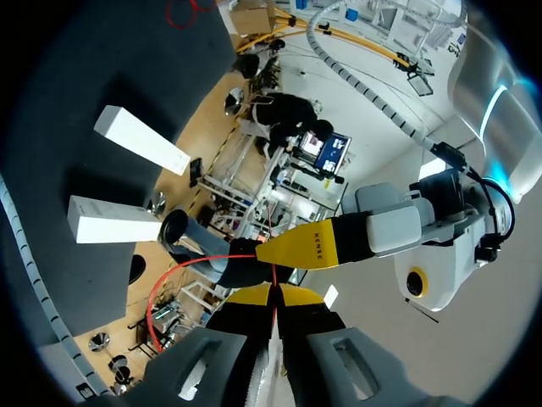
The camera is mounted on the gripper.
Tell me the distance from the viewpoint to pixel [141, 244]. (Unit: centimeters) 139.9 cm.
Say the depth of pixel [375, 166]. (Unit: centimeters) 397.8 cm.
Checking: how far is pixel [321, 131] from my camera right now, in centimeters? 162.7 cm.
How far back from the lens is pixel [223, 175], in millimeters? 2488 mm.
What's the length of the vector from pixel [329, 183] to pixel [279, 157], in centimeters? 481.1 cm.
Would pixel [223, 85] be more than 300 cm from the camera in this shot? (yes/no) No.
